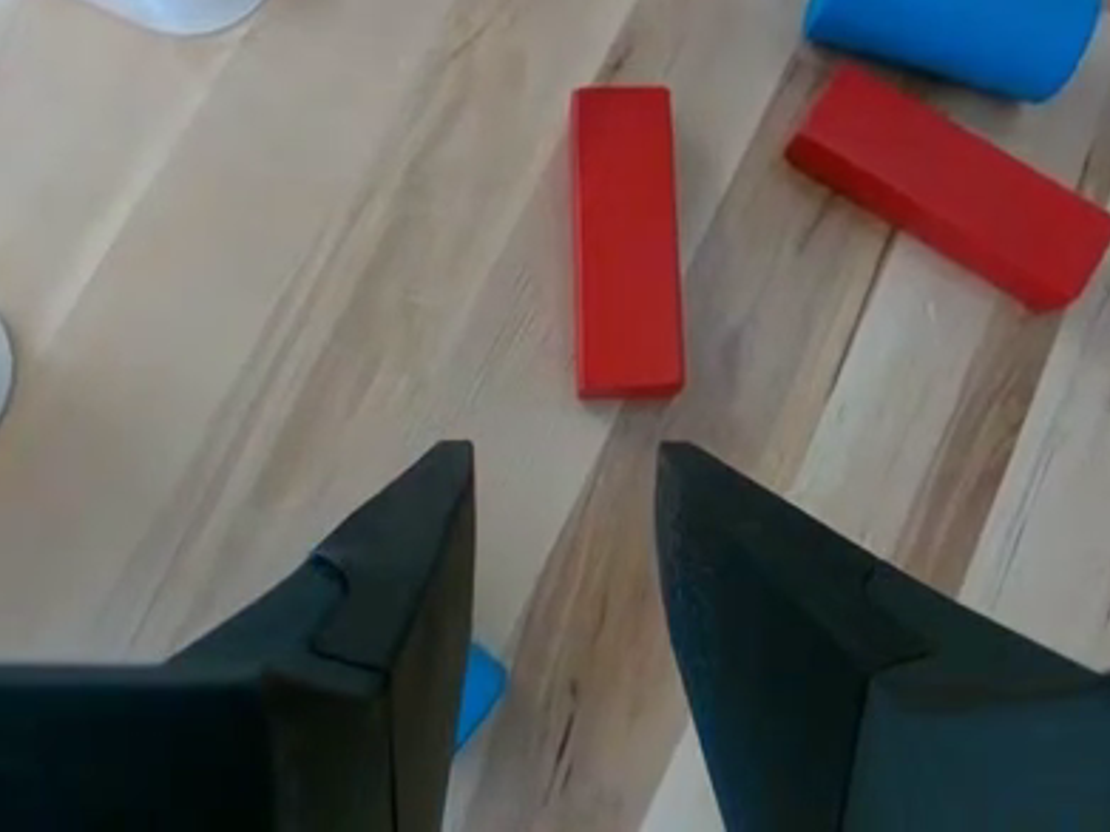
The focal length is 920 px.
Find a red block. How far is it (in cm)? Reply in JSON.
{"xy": [1003, 220], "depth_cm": 22.0}
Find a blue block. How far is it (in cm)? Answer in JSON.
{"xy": [926, 4], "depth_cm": 22.2}
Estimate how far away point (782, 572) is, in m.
0.07
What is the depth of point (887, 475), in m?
0.22
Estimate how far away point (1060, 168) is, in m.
0.24
